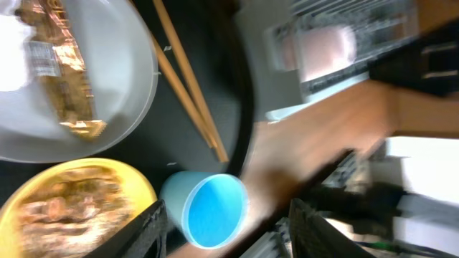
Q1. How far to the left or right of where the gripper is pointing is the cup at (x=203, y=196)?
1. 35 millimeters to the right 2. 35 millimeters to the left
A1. 2

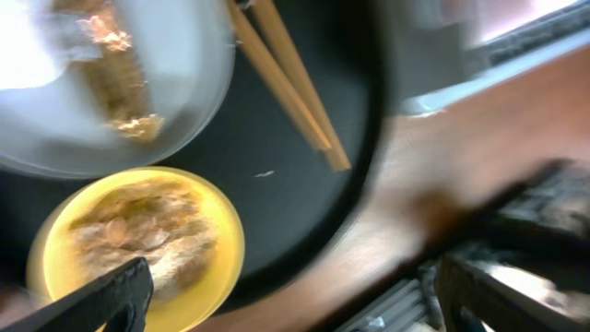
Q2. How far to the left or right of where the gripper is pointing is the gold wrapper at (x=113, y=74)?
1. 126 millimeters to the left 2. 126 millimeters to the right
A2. 1

